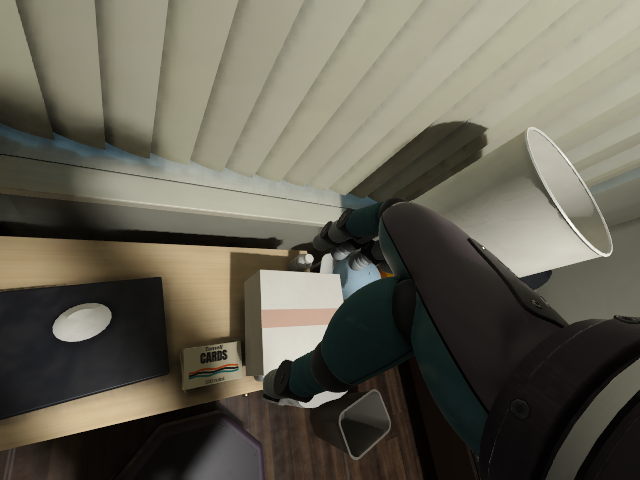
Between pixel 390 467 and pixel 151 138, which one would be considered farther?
pixel 390 467

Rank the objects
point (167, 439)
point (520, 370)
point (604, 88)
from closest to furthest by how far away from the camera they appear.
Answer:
point (520, 370) < point (604, 88) < point (167, 439)

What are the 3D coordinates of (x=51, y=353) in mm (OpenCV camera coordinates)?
(-511, 216, 544)

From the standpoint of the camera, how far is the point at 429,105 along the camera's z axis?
25.16 inches

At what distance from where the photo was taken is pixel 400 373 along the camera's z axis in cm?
195.8

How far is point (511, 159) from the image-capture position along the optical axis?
51.2cm

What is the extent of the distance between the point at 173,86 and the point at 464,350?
0.600 metres

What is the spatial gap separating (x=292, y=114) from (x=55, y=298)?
0.608 metres

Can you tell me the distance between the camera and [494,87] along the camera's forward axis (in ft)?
2.018

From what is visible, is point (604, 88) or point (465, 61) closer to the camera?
point (465, 61)

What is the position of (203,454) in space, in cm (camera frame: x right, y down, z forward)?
(-41.8, 77.0, 102.6)

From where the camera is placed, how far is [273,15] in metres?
0.416

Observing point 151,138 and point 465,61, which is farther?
point 151,138

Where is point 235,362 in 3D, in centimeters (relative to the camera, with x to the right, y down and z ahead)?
(-20.3, 29.5, 68.8)

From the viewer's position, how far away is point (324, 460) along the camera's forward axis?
1482 millimetres

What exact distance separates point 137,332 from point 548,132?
1163 millimetres

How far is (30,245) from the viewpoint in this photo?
0.601 metres

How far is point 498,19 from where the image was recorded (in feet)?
1.556

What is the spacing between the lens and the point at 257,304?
0.665 m

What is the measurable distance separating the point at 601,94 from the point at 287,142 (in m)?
0.775

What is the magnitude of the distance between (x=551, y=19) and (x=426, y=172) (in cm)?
45.8

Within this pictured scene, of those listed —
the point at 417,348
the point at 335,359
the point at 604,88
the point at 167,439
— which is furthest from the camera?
the point at 167,439

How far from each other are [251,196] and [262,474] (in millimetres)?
1071
